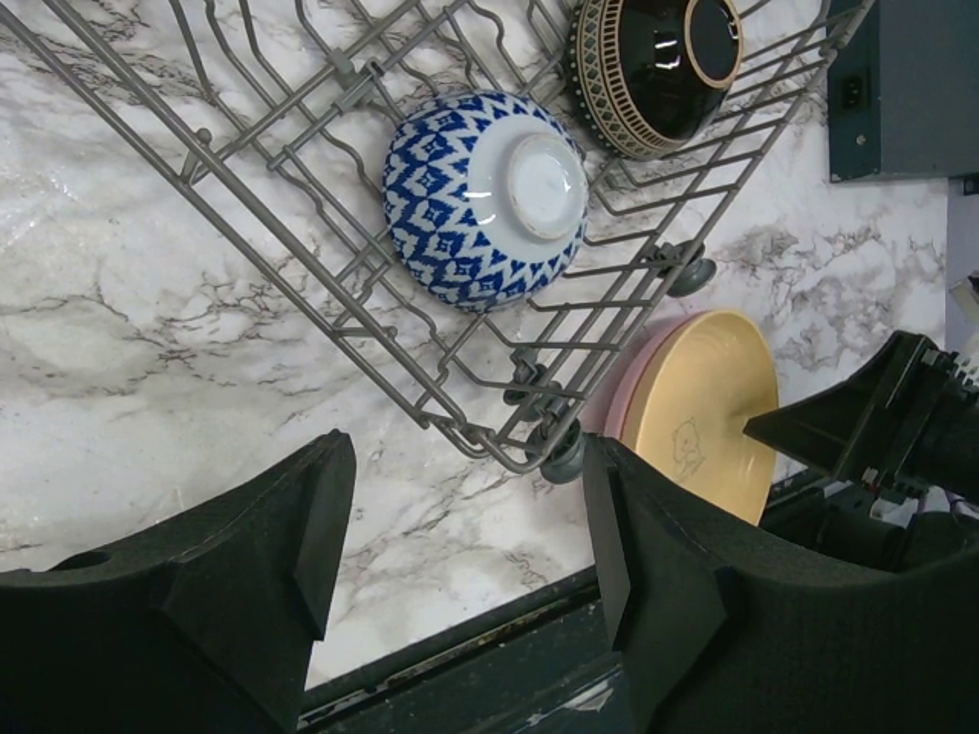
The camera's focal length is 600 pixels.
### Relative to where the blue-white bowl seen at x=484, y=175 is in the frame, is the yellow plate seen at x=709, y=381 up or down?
down

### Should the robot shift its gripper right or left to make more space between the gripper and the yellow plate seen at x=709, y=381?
left

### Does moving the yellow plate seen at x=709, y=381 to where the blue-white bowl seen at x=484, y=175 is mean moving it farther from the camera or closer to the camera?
closer

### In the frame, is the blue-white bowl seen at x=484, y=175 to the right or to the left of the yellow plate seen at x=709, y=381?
left

